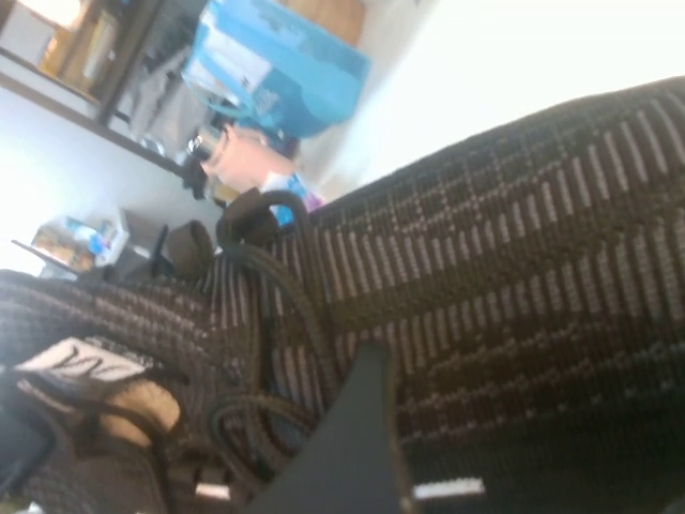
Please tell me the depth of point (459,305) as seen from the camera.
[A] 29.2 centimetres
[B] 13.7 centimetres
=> B
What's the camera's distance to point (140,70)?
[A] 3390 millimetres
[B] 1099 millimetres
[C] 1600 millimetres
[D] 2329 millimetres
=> C
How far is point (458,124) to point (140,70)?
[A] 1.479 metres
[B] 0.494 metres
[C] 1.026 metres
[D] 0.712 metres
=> C
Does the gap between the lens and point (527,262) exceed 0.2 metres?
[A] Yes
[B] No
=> B
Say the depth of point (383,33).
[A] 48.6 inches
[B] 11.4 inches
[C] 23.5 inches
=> A
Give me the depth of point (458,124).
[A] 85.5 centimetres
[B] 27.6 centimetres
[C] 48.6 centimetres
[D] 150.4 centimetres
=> A
